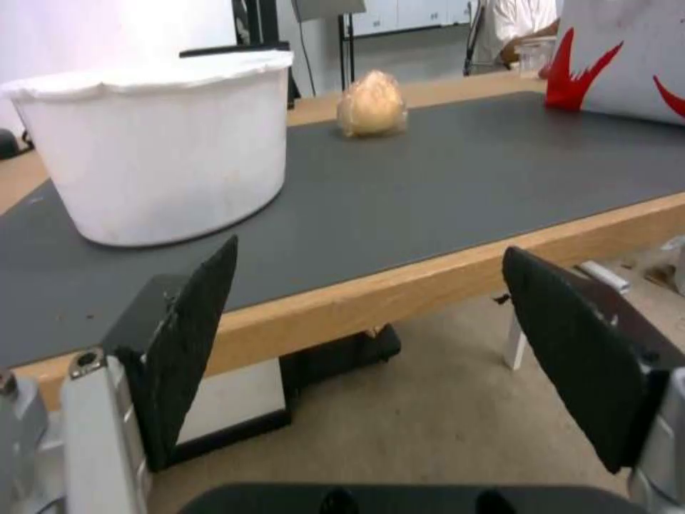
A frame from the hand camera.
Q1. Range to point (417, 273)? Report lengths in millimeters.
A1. Maybe 249 mm.

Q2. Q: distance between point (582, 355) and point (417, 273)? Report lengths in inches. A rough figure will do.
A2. 6 in or so.

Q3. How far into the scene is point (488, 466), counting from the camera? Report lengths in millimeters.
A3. I'd estimate 988 mm.

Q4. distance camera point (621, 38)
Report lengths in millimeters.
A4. 428 mm.

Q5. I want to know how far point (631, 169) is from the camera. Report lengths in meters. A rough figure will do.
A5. 0.35 m.

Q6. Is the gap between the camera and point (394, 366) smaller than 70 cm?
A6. No

